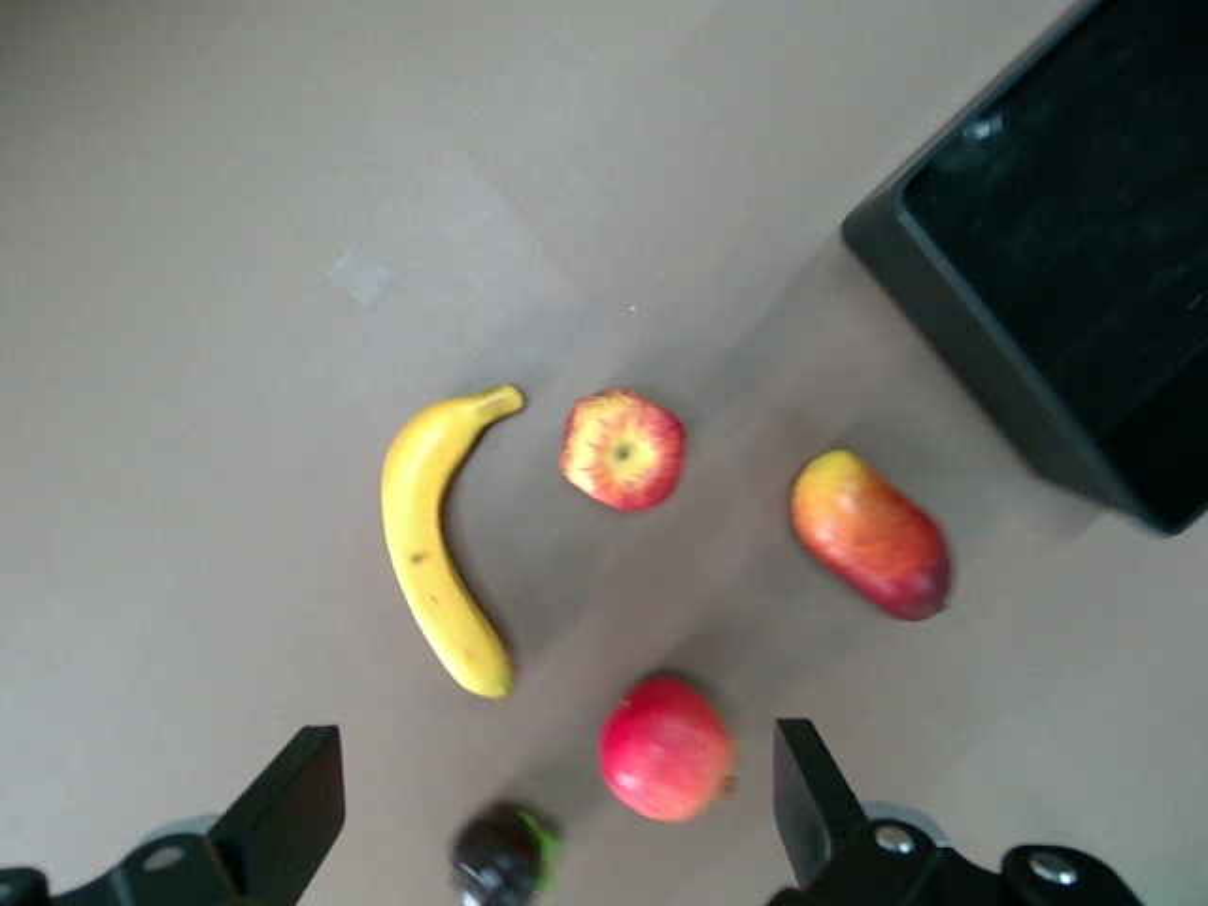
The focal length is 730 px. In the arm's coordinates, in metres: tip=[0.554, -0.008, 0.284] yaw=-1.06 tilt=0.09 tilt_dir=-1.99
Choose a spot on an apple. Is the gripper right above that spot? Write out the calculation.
Apple: pixel (621, 452)
Going straight down, the gripper lands at: (568, 487)
Gap right in the image: about 0.030 m
Gap up in the image: about 0.030 m
Image right, in the arm's axes = (cos(yaw), sin(yaw)) = (cos(-1.06), sin(-1.06)) = (0.489, -0.872)
Image up, in the arm's axes = (-sin(yaw), cos(yaw)) = (0.872, 0.489)
Move = gap right * image right + gap up * image up = 0.030 * (0.489, -0.872) + 0.030 * (0.872, 0.489) = (0.041, -0.011) m
Goal = tip + move = (0.554, -0.008) + (0.041, -0.011) = (0.595, -0.019) m
Distance to move = sqrt(0.041^2 + (-0.011)^2) = 0.042 m
Lined up (within 0.02 m)? 0.042 >= 0.02, so no
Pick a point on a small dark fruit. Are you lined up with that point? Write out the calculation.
Small dark fruit: pixel (501, 855)
Going straight down, the gripper lands at: (568, 487)
Gap right in the image: about -0.046 m
Gap up in the image: about -0.216 m
Image right, in the arm's axes = (cos(yaw), sin(yaw)) = (cos(-1.06), sin(-1.06)) = (0.489, -0.872)
Image up, in the arm's axes = (-sin(yaw), cos(yaw)) = (0.872, 0.489)
Move = gap right * image right + gap up * image up = -0.046 * (0.489, -0.872) + (-0.216) * (0.872, 0.489) = (-0.211, -0.066) m
Goal = tip + move = (0.554, -0.008) + (-0.211, -0.066) = (0.343, -0.074) m
Distance to move = sqrt((-0.211)^2 + (-0.066)^2) = 0.221 m
Lined up (within 0.02 m)? 0.221 >= 0.02, so no
